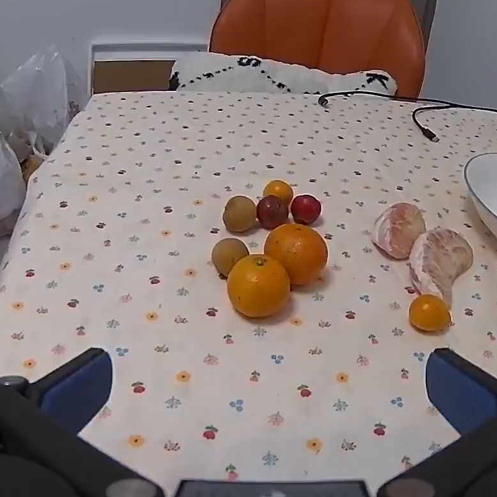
What camera-frame translation would place the flowered cloth at (x=316, y=391) exactly where the small orange at (x=256, y=284) is (left/right, up/down, forward/back)?
A) left by 1 in / down by 2 in / forward by 1 in B) right by 1 in / down by 2 in / forward by 1 in C) left by 1 in / up by 2 in / forward by 1 in D) right by 1 in / up by 2 in / forward by 1 in
C)
From this view, does the small orange at (x=256, y=284) appear wider than 3 in?
A) Yes B) No
B)
